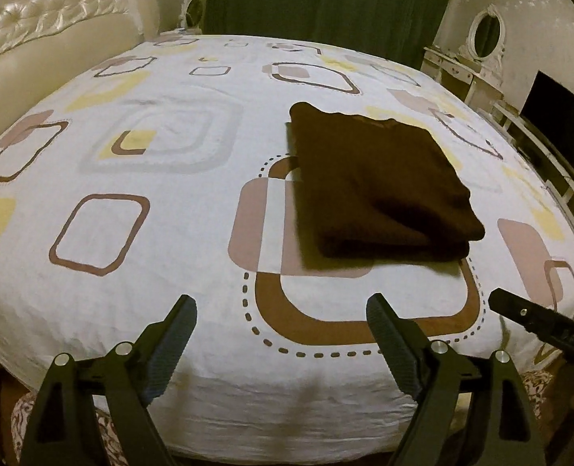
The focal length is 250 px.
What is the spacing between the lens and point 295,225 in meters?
0.225

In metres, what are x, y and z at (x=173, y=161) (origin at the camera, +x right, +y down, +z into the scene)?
(-0.137, -0.086, 0.268)

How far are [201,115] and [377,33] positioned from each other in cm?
293.6

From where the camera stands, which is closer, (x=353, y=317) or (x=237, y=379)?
(x=237, y=379)

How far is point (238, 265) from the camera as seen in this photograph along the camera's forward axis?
191 millimetres

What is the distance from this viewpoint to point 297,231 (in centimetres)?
22.1

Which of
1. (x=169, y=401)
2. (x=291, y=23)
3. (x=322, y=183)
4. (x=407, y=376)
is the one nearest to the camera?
(x=407, y=376)

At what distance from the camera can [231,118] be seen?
0.355 metres

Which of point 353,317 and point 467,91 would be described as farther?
point 467,91

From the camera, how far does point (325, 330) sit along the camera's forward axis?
166mm

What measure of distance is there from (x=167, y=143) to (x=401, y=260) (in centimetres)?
31.9

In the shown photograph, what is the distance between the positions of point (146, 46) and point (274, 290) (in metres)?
1.502

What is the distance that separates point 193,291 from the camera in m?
0.171

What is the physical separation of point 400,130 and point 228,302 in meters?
0.324

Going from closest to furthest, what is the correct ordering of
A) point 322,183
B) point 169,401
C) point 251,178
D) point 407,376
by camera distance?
point 407,376, point 169,401, point 322,183, point 251,178

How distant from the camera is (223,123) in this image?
0.340 m

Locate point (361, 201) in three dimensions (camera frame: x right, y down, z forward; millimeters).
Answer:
(62, -26, 200)

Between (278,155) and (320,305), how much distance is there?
191mm

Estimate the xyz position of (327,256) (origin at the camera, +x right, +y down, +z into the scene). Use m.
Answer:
(0.034, 0.020, 0.208)

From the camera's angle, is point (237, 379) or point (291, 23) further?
point (291, 23)

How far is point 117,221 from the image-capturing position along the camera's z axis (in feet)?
0.664

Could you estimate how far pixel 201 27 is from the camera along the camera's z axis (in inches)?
77.81

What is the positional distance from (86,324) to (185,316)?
0.420 ft
